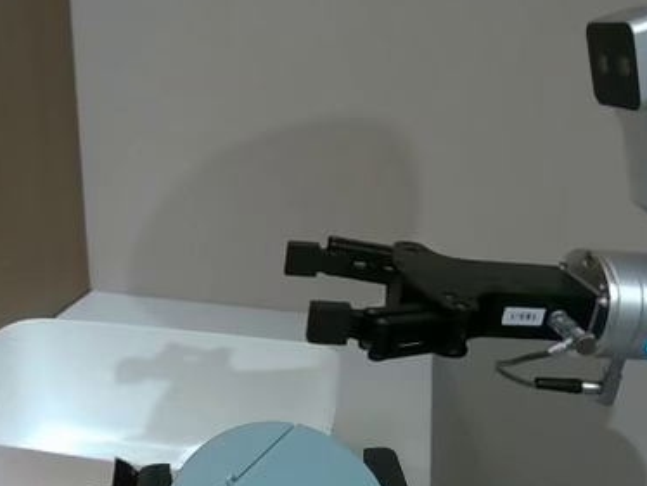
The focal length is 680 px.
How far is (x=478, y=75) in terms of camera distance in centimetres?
81.8

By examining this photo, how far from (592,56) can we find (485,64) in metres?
0.482

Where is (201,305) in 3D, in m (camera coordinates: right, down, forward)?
(-0.172, 0.088, 0.944)

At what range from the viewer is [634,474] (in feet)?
3.076

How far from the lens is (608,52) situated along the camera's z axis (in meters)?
0.334

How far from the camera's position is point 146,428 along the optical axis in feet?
1.973

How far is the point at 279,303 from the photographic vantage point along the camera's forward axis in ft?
3.056

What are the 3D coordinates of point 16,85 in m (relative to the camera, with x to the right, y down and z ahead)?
(-0.356, -0.183, 0.758)

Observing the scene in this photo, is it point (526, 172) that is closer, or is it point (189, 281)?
point (526, 172)

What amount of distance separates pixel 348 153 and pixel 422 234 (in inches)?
5.46

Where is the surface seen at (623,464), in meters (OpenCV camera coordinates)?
(0.391, 0.292, 0.936)

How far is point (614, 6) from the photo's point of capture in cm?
78.0

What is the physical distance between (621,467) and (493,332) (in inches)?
28.30

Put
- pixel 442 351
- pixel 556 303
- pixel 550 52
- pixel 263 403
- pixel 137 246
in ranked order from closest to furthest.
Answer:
1. pixel 442 351
2. pixel 556 303
3. pixel 263 403
4. pixel 550 52
5. pixel 137 246

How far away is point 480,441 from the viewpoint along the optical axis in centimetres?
95.8

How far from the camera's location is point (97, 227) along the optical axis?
939mm

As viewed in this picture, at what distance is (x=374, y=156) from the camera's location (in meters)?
0.859

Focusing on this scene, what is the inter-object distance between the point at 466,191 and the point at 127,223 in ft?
1.486

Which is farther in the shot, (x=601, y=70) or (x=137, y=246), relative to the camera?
(x=137, y=246)

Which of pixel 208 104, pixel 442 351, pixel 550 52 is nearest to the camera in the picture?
pixel 442 351

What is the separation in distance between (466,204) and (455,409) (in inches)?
11.33

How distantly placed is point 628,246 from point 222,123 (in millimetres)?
514

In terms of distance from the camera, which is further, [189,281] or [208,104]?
[189,281]
